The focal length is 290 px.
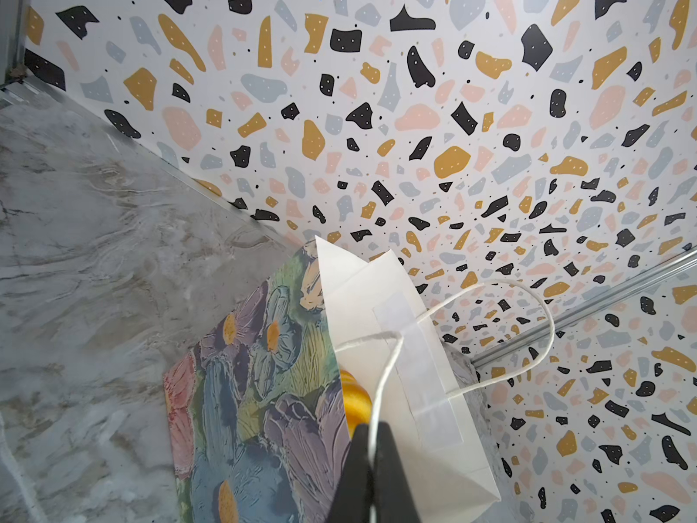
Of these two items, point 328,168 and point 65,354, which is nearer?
point 65,354

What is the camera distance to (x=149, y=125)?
48.5cm

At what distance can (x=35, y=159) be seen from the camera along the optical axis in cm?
38.2

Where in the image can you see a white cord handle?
(549,316)

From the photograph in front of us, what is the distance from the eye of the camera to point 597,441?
2.107 ft

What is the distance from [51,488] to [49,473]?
0.038ft

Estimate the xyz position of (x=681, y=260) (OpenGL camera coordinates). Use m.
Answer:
(0.816, 0.003, -0.652)

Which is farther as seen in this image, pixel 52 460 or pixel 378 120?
pixel 378 120

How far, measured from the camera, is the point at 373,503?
0.233ft

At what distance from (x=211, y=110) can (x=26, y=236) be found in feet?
0.873

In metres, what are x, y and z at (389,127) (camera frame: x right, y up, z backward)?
(0.069, 0.202, -0.479)

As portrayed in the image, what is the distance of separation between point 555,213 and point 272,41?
1.948 feet

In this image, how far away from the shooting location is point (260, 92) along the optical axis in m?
0.448

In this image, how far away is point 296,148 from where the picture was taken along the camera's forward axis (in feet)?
1.639

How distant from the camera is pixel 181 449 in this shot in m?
0.292

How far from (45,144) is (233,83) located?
0.241 metres

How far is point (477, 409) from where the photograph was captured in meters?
0.767

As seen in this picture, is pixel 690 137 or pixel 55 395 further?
pixel 690 137
